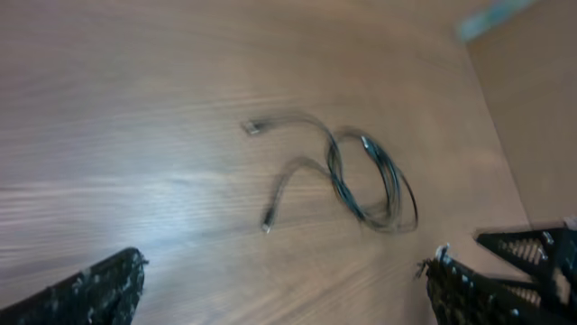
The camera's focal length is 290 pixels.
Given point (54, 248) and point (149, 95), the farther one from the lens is point (149, 95).
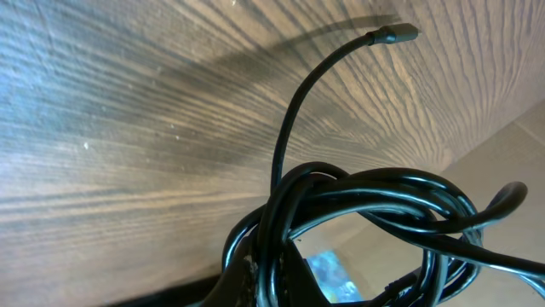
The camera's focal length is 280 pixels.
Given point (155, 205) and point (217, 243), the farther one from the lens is point (217, 243).
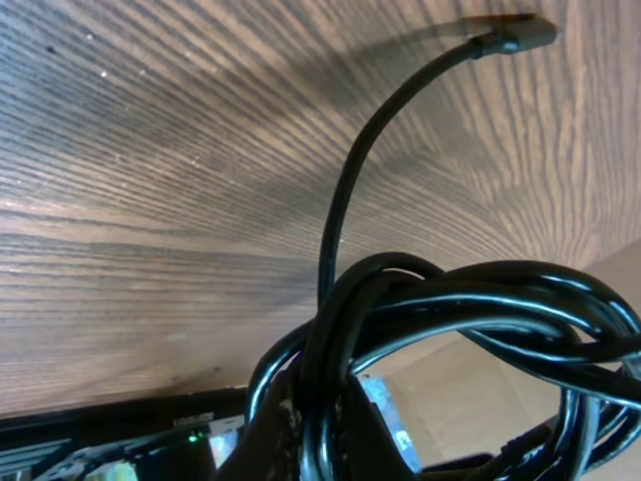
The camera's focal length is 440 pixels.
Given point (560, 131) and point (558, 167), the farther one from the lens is point (558, 167).
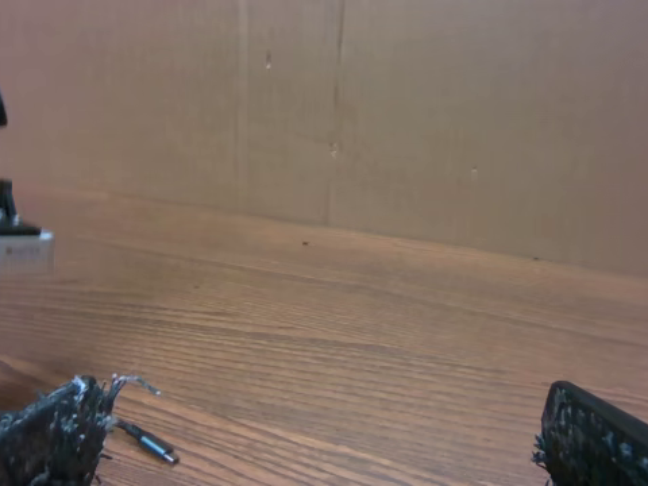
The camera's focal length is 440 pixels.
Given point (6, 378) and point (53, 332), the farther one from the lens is point (53, 332).
